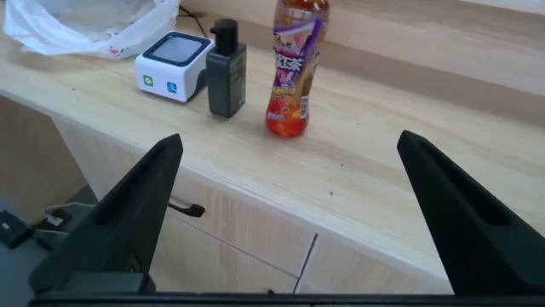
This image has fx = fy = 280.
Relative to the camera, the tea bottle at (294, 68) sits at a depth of 33.5 cm.
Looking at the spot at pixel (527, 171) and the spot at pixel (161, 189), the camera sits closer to the spot at pixel (161, 189).
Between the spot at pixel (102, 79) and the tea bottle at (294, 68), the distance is 38.9 cm.
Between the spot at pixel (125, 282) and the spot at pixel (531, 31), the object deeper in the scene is the spot at pixel (531, 31).
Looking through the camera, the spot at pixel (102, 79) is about 51.7 cm away.
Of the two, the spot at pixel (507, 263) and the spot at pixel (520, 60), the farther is the spot at pixel (520, 60).
